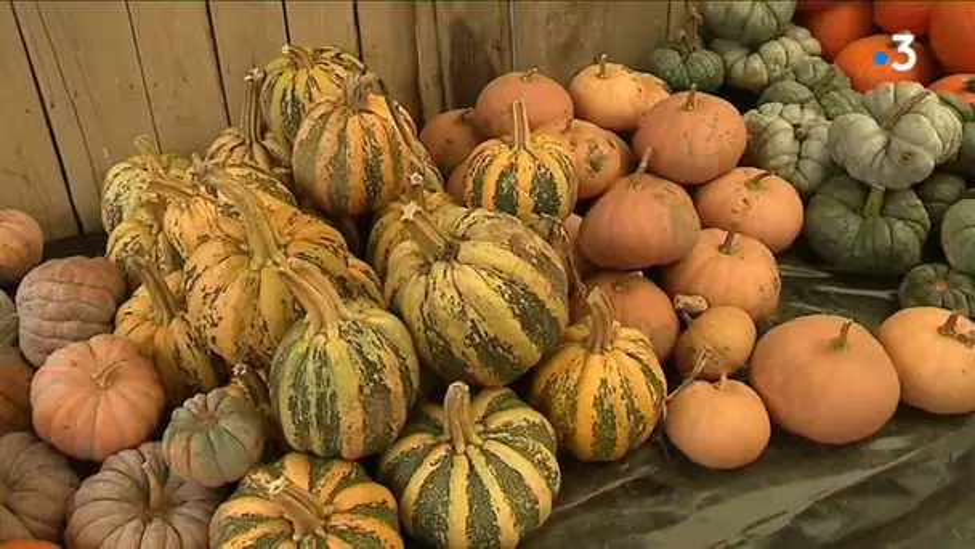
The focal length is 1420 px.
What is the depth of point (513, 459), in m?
1.660
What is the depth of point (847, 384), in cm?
182.8
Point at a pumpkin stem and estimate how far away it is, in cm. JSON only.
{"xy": [459, 418], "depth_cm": 163.6}
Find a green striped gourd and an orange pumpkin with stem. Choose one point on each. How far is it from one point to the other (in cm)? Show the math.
Green striped gourd: pixel (342, 374), depth ≈ 160.2 cm
Orange pumpkin with stem: pixel (728, 273), depth ≈ 203.0 cm
Difference across the image ≈ 52.1 cm
Depth difference = 203.0 - 160.2 = 42.8 cm
Distance = √(difference across the image² + depth difference²) = √(52.1² + 42.8²) = 67.4 cm
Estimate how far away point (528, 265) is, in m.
1.687
